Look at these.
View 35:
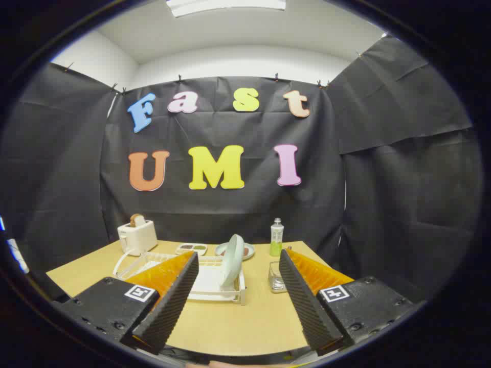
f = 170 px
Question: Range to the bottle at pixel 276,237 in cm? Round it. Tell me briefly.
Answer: That's 72 cm.

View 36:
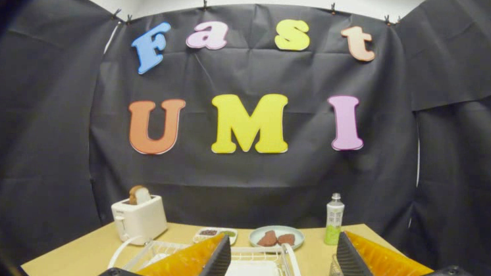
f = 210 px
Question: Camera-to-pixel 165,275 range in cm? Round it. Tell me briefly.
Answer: Looks like 8 cm.

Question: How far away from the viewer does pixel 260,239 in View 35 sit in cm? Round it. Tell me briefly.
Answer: I'd estimate 100 cm.

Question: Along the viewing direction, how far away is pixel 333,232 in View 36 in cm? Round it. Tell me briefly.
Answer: 61 cm from the camera.

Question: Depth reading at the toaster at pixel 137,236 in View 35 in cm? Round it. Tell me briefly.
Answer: The camera is 61 cm from the toaster at pixel 137,236 in View 35.

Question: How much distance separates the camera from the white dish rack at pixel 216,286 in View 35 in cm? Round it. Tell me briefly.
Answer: I'd estimate 44 cm.

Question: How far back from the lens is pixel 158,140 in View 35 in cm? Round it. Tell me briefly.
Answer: It's roughly 98 cm from the lens.

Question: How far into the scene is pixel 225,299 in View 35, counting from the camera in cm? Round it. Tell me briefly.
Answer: Close to 36 cm.

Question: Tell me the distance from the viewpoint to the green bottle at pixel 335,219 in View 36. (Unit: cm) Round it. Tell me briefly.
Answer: 61 cm.

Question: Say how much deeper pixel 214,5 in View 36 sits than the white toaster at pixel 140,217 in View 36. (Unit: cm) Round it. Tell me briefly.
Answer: 46 cm.

